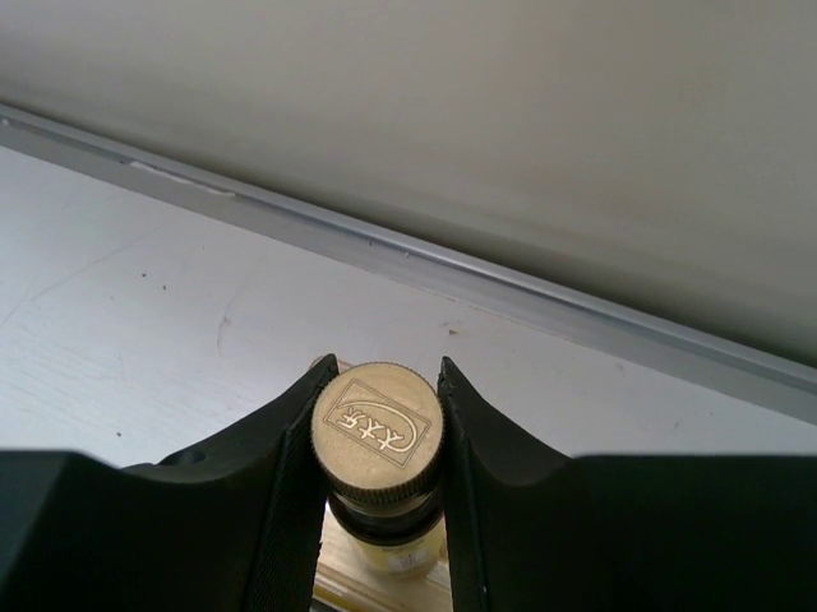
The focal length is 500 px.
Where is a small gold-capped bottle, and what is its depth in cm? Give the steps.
Pixel: (378, 415)
Endpoints: (325, 470), (438, 469)
Size in pixels = sqrt((438 - 325)^2 + (470 - 469)^2) = 113 px
Actual size ≈ 2.3 cm
Distance from the camera = focal length * actual size / size in pixels = 500 * 2.3 / 113 = 10.2 cm
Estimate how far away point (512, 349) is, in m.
0.29
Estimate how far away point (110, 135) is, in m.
0.41
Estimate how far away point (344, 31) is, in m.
0.27
